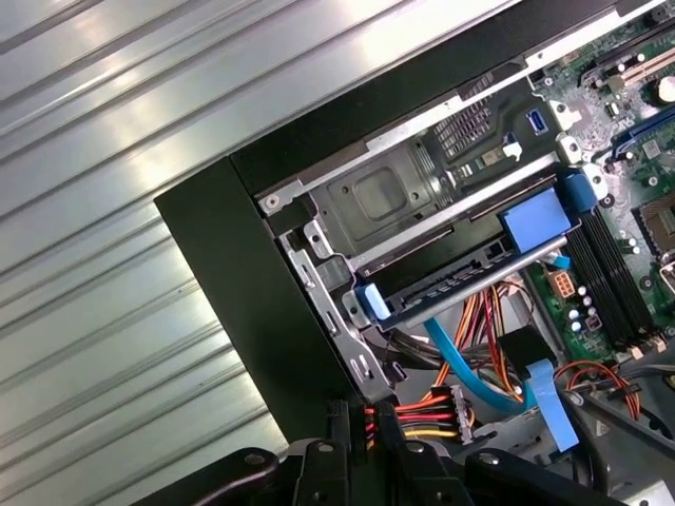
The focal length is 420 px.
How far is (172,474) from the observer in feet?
1.139

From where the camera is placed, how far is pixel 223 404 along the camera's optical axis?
0.348 m

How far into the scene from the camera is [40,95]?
335 millimetres

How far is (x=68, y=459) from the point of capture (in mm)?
346

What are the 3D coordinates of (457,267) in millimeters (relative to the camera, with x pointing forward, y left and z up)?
(194, -55, -4)

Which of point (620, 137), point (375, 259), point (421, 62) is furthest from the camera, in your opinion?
point (620, 137)

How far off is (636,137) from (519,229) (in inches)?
8.78

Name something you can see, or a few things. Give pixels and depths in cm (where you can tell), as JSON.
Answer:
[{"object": "power cable", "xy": [422, 413]}, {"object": "disk", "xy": [454, 276], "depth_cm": 19.3}]

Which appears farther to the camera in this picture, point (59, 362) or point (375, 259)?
point (59, 362)

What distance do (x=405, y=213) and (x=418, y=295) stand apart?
0.161 meters

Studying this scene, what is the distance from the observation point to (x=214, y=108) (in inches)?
13.38

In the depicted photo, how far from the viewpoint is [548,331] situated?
13.66 inches

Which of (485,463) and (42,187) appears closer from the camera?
(485,463)

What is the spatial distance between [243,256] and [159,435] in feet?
0.842

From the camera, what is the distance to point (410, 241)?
19.3 cm

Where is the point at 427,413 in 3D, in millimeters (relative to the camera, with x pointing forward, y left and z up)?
(177, -38, -66)

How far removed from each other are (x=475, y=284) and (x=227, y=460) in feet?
0.463

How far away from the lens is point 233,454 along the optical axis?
100 mm
